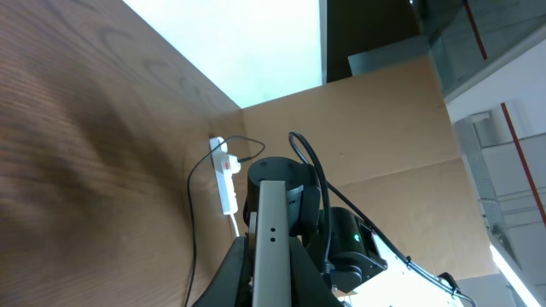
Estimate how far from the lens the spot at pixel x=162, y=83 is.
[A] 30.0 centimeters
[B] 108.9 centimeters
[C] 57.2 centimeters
[C]
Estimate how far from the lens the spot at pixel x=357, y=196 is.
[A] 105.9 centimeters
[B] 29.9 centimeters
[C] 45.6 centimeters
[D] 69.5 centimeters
[A]
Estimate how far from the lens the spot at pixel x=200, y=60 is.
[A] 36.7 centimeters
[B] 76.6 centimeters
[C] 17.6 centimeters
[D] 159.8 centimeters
[B]
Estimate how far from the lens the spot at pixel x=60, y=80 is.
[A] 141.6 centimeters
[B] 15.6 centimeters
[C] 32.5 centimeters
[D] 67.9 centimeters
[C]
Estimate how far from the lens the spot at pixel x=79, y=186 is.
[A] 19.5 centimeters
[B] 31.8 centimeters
[B]
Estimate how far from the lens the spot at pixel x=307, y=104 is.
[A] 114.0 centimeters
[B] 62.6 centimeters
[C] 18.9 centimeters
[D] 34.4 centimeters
[A]
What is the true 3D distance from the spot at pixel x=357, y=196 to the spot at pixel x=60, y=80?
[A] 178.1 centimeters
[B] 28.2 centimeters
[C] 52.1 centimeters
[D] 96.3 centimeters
[D]
